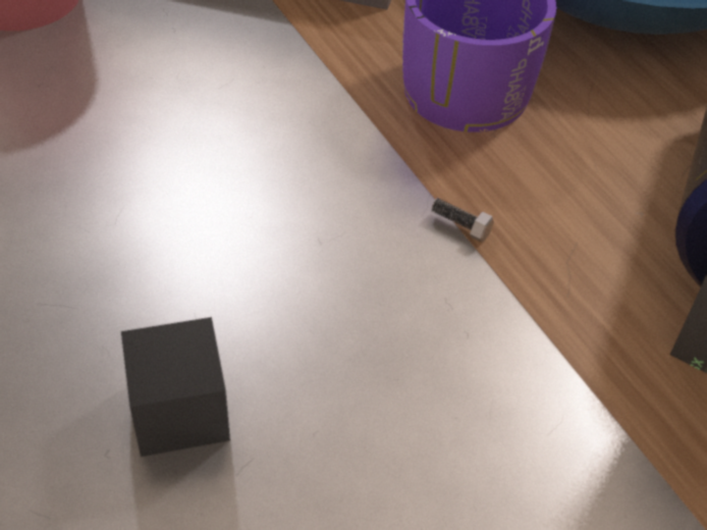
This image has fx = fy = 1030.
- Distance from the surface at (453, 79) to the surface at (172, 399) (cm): 17.5
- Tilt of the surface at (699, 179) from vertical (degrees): 20
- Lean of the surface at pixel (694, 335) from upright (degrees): 0
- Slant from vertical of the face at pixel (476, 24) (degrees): 5
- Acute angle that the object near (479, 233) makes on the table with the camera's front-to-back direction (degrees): 60
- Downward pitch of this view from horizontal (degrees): 49
